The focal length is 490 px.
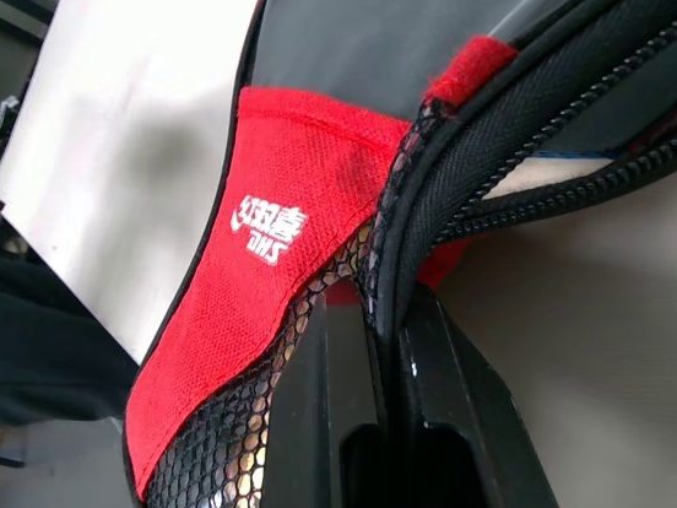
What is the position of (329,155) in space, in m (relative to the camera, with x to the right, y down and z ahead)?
(-0.002, -0.025, 0.122)

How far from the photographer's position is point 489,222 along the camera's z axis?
105 millimetres

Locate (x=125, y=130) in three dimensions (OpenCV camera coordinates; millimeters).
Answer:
(-150, -87, 333)

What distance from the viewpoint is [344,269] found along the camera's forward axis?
10.4 centimetres

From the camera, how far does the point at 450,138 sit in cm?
6.9

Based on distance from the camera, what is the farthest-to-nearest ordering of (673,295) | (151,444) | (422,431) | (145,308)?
(145,308)
(151,444)
(673,295)
(422,431)

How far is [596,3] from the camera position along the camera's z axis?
64mm

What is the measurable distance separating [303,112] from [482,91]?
76 millimetres

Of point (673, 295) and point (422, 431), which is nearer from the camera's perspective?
point (422, 431)

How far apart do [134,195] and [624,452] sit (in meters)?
0.281

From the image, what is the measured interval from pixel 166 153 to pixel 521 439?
26.2 centimetres

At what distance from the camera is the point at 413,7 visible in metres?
0.143

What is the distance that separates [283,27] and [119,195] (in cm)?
17.5

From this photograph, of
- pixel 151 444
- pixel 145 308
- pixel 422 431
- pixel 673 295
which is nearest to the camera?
pixel 422 431

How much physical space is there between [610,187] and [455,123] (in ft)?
0.151

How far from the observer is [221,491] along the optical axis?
10.3 cm

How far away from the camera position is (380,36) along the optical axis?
14.9 centimetres

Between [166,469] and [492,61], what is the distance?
11.6cm

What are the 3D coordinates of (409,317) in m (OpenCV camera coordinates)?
(0.011, 0.010, 0.076)

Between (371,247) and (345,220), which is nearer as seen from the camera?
(371,247)

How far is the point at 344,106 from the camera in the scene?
0.428ft

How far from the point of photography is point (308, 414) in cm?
6.3
